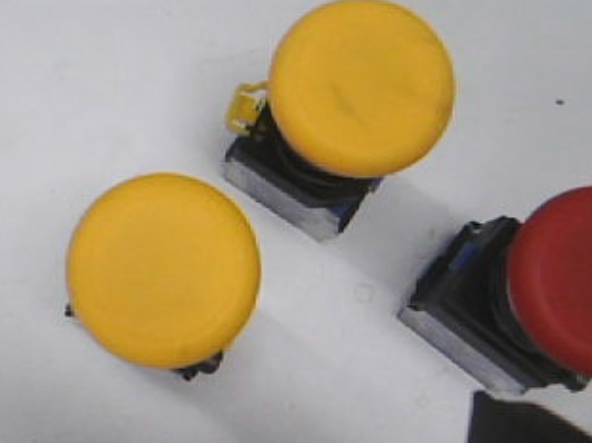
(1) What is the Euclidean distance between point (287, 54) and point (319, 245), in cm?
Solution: 8.1cm.
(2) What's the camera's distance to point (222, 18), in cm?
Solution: 27.2cm.
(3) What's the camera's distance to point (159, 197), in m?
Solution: 0.182m.
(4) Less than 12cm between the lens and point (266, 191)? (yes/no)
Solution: No.
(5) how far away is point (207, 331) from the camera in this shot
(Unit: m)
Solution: 0.178m.
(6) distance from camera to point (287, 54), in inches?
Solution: 7.7in.
